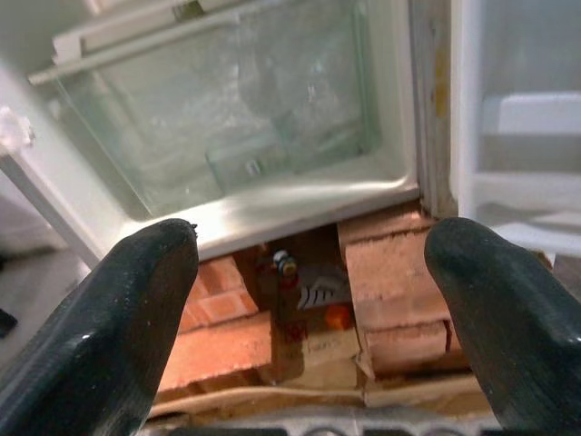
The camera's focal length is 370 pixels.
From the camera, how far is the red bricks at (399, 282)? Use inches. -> approximately 16.5 inches
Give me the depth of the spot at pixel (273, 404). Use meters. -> approximately 0.545 meters
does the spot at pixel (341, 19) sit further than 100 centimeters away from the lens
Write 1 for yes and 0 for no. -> 0
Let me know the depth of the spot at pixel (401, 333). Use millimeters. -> approximately 450 millimeters
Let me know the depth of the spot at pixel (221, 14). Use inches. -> approximately 15.5 inches
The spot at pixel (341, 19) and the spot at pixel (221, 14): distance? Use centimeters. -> approximately 13.3 centimeters
